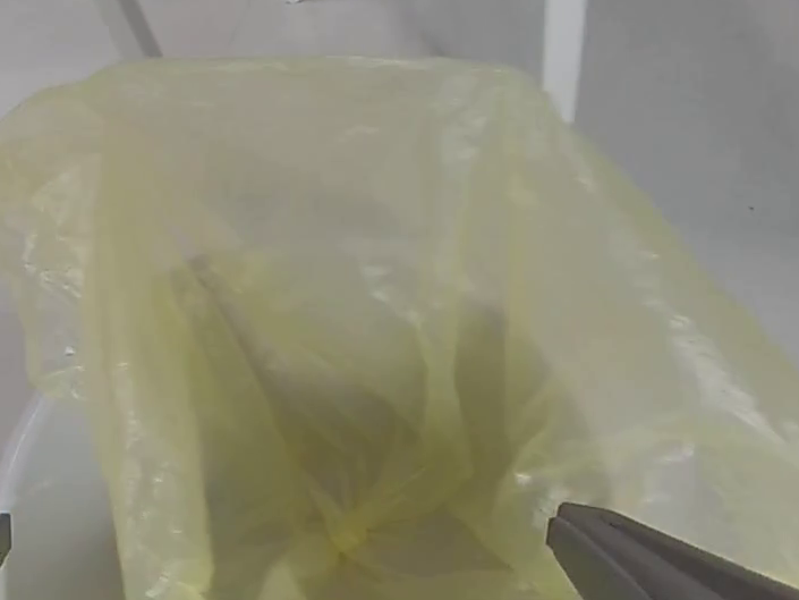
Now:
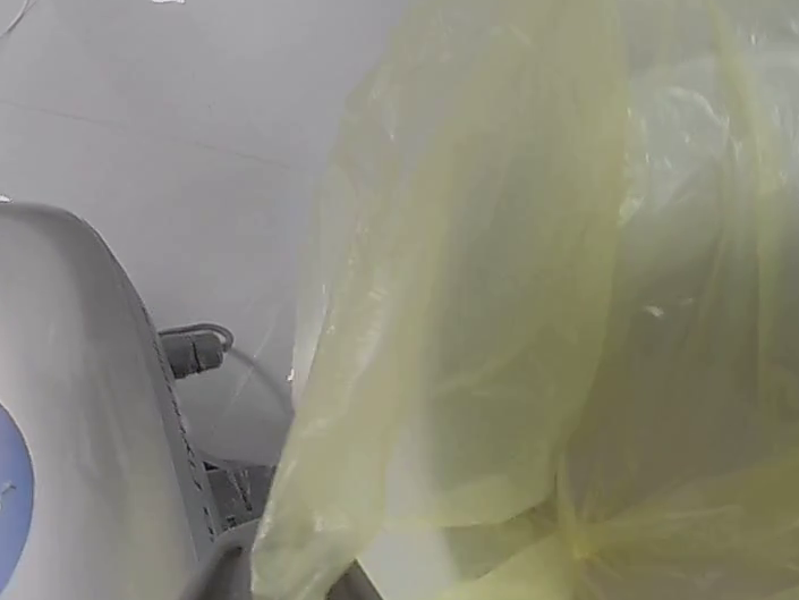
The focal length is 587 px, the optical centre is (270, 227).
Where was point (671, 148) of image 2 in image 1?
[192, 344]
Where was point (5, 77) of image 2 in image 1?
out of view
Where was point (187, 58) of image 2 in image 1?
out of view
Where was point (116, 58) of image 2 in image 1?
out of view
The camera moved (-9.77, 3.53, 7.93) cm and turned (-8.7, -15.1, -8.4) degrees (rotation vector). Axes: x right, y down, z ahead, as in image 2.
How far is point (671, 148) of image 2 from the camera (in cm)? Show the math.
Match in image 1: (192, 344)
Lens distortion: too large to triangulate
Depth by eye ~ 16.0 cm
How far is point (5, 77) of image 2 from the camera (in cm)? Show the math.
Match in image 1: out of view, so can't triangulate
Depth by eye ~ 86.8 cm
